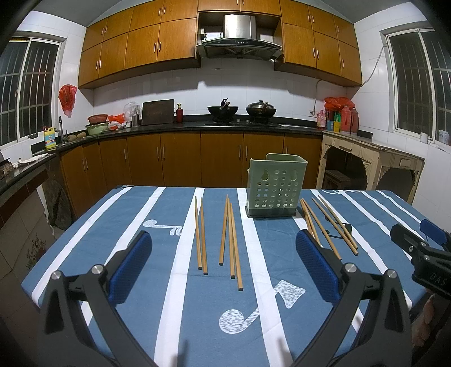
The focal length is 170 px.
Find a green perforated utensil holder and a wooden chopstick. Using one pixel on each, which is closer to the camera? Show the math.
Green perforated utensil holder: pixel (276, 179), depth ≈ 37.2 cm
Wooden chopstick: pixel (198, 240), depth ≈ 32.3 cm
Depths: 32.3 < 37.2
Closer to the camera: wooden chopstick
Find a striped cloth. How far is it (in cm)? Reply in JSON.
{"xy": [190, 318], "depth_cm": 17.3}
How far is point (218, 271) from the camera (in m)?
0.256
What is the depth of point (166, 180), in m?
1.638
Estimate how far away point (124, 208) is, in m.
0.416
